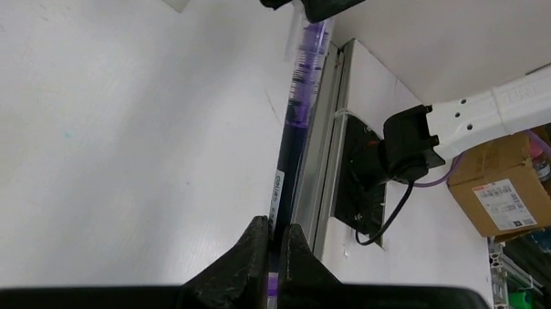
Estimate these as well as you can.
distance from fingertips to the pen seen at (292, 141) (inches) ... 1.5
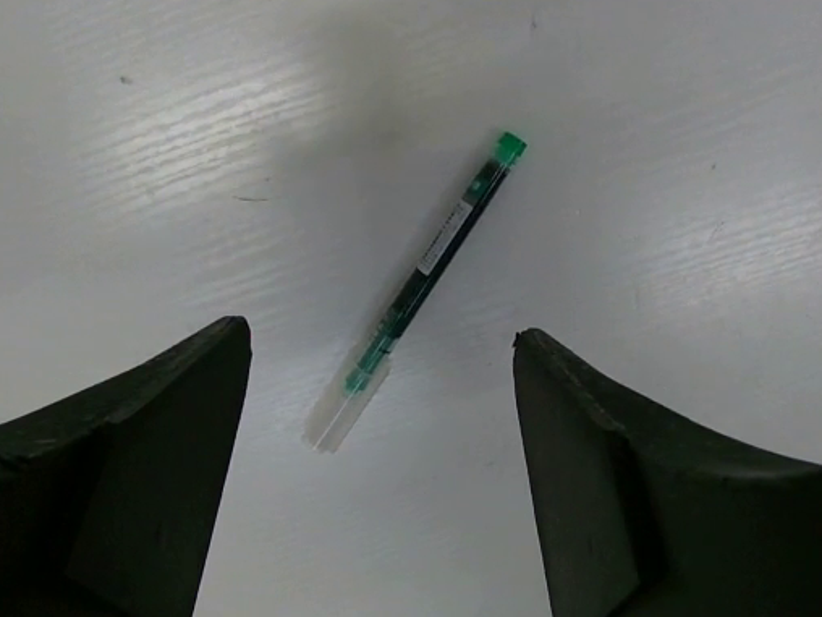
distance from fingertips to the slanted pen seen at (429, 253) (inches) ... 3.4
